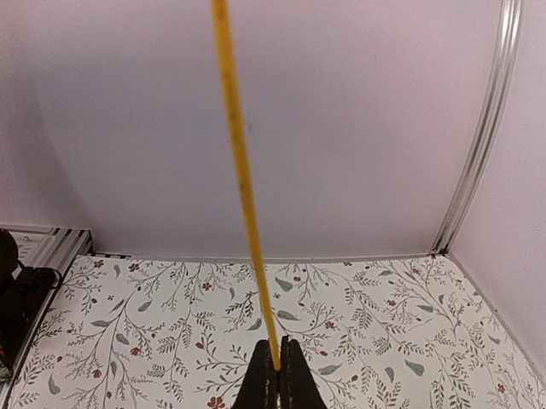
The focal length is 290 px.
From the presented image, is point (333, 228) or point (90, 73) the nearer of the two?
point (90, 73)

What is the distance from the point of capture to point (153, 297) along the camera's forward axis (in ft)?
1.21

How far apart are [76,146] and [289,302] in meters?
0.42

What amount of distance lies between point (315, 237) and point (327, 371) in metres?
0.27

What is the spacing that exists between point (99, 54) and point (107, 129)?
11.8cm

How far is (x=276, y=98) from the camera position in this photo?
0.40 metres

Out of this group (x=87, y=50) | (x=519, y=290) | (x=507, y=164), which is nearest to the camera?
(x=87, y=50)

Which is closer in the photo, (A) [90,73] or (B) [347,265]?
(A) [90,73]

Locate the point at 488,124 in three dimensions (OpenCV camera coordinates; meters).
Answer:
(0.401, -0.146, 0.429)

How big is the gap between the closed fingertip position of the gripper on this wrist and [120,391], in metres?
0.27

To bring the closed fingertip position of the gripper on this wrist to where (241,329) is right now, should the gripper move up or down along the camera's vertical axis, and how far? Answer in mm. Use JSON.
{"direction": "down", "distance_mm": 109}

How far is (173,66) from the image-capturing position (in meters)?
0.36

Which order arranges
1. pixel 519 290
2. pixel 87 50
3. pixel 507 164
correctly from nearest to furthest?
pixel 87 50, pixel 519 290, pixel 507 164

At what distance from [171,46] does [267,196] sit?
27.8cm

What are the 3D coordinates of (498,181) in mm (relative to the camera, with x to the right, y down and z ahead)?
(417, -39, 429)

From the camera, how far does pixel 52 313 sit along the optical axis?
0.30 m

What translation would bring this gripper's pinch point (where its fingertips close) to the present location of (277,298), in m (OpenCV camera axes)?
(0.004, 0.084, 0.305)

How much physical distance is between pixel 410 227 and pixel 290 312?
325 mm

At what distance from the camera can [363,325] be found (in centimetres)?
36.4

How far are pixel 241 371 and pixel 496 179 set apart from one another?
532 millimetres

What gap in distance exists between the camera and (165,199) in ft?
1.52

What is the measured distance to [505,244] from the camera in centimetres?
40.7

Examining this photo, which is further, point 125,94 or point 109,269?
point 109,269

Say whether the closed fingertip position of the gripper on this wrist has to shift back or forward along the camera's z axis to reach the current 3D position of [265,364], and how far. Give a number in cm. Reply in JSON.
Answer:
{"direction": "back", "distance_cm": 1.7}

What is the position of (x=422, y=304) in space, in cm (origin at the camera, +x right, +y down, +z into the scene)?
(23.6, 16.2, 40.2)

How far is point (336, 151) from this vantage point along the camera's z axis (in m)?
0.45

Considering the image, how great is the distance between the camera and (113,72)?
1.147ft
